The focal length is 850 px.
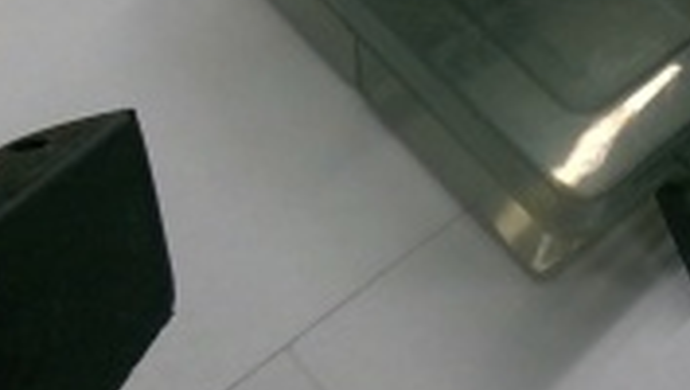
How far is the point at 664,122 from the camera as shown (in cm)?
15.2

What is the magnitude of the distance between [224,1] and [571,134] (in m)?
0.108

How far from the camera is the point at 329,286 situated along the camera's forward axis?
0.616 feet

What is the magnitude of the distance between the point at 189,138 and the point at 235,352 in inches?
2.10

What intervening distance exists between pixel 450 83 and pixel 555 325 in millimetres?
60

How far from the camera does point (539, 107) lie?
0.155 meters

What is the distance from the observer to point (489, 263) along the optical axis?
0.618 ft

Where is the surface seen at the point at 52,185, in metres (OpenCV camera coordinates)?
(-0.024, -0.001, 0.078)

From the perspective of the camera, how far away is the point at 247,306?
18.7cm

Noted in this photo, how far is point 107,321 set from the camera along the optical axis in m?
0.085

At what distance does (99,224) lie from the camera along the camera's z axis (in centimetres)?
8.4

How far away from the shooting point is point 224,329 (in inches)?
7.27

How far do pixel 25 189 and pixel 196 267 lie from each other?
11.7 centimetres

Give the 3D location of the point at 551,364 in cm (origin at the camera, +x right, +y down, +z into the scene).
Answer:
(4.4, 3.6, 17.6)

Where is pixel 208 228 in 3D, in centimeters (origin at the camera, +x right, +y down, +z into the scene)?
(-2.9, 0.7, 19.6)

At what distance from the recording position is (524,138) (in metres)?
0.152

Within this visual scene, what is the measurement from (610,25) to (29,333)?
0.127m

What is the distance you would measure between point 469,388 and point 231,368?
49 mm

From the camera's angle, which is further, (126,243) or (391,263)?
(391,263)
